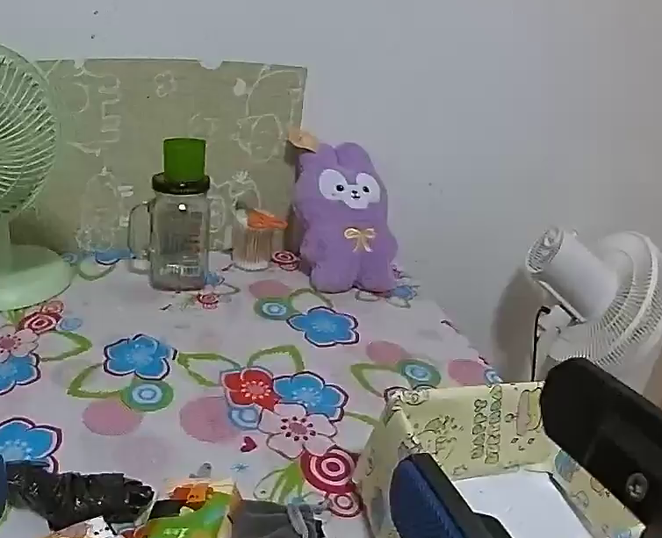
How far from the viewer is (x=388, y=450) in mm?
339

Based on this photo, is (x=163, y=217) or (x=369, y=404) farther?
(x=163, y=217)

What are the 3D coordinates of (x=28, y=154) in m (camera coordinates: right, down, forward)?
(-0.300, -0.122, 0.479)

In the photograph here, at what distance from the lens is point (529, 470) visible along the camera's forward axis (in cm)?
42.6

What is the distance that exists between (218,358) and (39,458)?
0.709 ft

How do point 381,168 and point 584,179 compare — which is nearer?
point 381,168

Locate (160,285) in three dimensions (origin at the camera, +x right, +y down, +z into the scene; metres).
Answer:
(-0.214, 0.021, 0.657)

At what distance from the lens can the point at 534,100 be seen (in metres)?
0.89

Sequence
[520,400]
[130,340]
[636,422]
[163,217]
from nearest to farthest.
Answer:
[636,422] → [520,400] → [130,340] → [163,217]

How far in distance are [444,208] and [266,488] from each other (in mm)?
640

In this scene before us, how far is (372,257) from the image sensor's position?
2.384 ft

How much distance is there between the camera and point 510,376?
1.14 metres

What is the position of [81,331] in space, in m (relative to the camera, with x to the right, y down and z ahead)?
(-0.270, 0.067, 0.541)

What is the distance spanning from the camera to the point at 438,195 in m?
0.90

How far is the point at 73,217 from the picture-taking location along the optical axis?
2.351ft

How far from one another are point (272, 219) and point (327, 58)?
256 mm

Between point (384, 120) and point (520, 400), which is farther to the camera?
point (384, 120)

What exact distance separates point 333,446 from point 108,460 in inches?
7.34

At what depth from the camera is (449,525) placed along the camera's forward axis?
0.09 meters

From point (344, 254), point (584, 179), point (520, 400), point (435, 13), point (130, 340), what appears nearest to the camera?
point (520, 400)

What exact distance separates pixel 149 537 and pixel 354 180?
561 mm

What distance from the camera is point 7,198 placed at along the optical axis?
494mm

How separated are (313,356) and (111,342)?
0.21 metres
